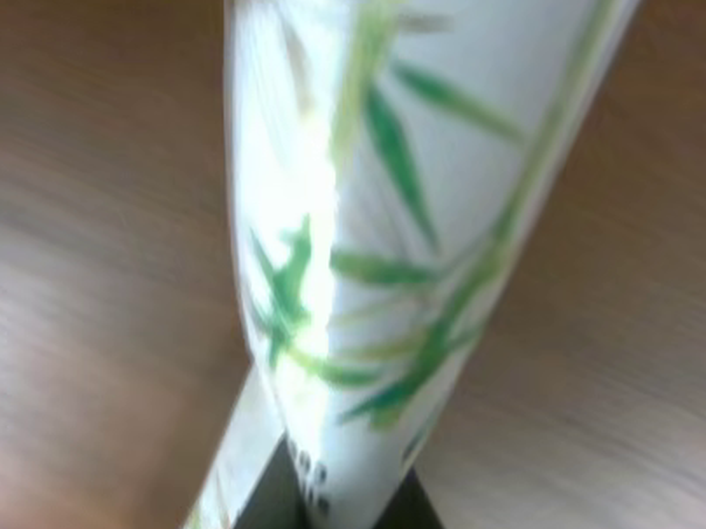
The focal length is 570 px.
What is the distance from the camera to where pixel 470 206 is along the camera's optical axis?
11.3cm

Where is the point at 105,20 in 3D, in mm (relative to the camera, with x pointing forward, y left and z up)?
(117, 52, 52)

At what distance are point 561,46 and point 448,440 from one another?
0.280 feet

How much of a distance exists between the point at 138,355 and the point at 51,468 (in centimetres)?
4.7

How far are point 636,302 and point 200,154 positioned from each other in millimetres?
95

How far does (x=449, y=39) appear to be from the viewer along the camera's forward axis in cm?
10.4

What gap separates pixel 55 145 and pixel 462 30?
0.092m

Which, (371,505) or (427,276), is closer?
(371,505)

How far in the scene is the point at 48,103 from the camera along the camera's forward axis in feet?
0.408

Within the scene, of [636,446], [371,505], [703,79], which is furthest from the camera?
[636,446]

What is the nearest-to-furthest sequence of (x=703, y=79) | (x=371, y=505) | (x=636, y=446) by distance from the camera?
(x=371, y=505)
(x=703, y=79)
(x=636, y=446)

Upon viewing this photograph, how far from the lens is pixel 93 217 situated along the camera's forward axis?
0.130 metres

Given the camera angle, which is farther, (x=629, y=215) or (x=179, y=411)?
(x=179, y=411)

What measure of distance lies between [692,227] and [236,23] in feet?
0.318

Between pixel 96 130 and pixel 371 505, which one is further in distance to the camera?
pixel 96 130

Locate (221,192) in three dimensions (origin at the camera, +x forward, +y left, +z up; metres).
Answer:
(0.123, 0.029, 0.016)

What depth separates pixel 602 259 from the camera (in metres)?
0.112

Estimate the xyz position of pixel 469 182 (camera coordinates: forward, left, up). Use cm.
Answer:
(11.1, -2.3, 1.6)

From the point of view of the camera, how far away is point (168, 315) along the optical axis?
133mm

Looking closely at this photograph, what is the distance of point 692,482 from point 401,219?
0.275 feet

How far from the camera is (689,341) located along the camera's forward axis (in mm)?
114

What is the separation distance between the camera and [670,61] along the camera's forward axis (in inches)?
3.99

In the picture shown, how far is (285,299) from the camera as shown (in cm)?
12.3
